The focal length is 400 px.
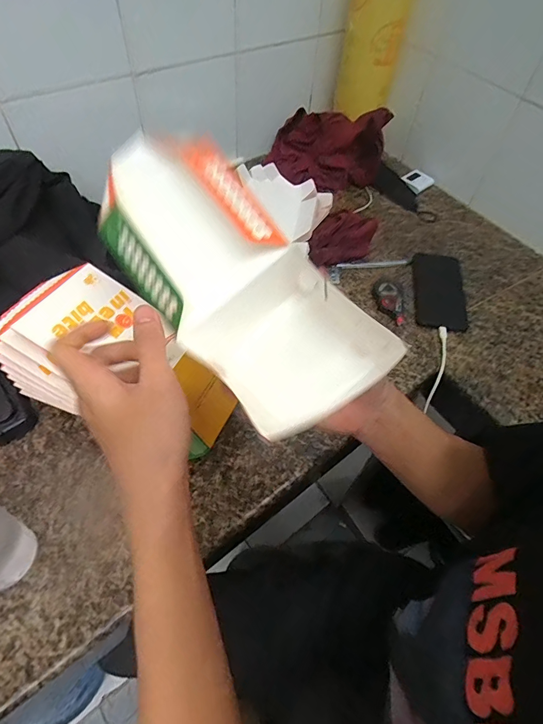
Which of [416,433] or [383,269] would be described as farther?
[383,269]

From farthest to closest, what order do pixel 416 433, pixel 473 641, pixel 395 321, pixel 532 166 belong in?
pixel 532 166
pixel 395 321
pixel 416 433
pixel 473 641

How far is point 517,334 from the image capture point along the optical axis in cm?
60.0

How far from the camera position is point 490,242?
2.394 ft

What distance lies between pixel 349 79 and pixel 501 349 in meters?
0.66

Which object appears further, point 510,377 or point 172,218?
point 510,377

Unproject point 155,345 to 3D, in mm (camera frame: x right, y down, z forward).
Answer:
(-77, -11, 264)

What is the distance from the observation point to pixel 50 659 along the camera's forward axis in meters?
0.35

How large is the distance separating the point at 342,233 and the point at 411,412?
39.7 cm

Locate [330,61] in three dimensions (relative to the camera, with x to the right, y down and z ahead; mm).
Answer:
(122, -625, 824)

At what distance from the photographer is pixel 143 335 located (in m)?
0.27

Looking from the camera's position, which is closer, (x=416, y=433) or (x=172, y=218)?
(x=172, y=218)

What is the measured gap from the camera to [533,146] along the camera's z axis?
75.6 cm

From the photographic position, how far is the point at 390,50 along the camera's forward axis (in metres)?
0.74

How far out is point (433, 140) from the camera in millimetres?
933

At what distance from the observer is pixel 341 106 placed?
0.92 m

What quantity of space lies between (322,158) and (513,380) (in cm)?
54.8

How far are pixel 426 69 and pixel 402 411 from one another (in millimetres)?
744

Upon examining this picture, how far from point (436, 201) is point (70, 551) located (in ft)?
2.80

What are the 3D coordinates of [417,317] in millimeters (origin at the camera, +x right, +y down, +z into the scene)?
(229, -70, 619)

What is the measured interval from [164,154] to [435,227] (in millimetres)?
612

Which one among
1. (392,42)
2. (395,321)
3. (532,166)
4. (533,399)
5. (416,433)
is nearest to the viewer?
(416,433)

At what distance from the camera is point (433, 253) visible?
697 millimetres
